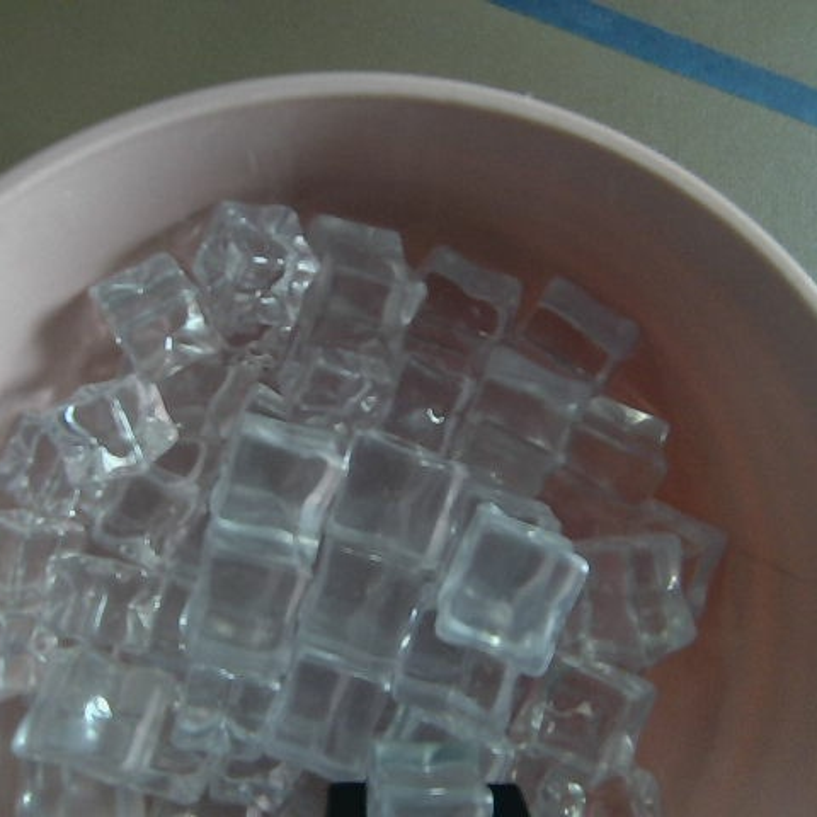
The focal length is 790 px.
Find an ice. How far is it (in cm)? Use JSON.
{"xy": [511, 588], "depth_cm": 16.3}
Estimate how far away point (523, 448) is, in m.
0.169
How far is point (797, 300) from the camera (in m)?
0.131
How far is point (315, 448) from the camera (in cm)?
16.4
